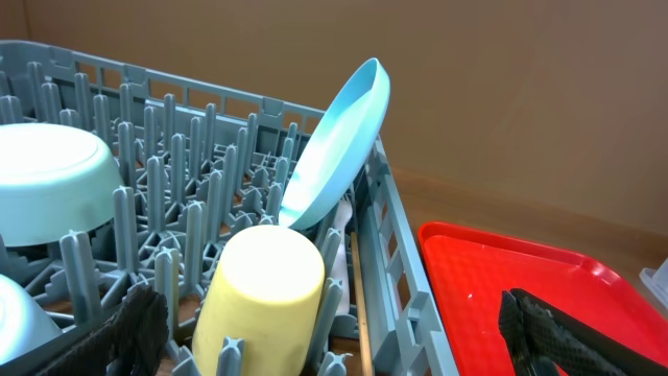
Operator: Looking at the image, is the wooden stick at column 365, row 346 situated on the gripper's left or right?
Robot: right
Operator: what's the forward distance to the yellow cup at column 265, row 288 from the fingertips along the approach axis
Give it in meters. Roughly is fine.
Robot: 0.06
Operator: Distance of the large red tray at column 481, row 262 from the gripper fingertips? Give it in meters. Roughly is fine.
Robot: 0.39
Operator: If you want to line up with the yellow cup at column 265, row 288, is it a left or a right move?
Robot: left
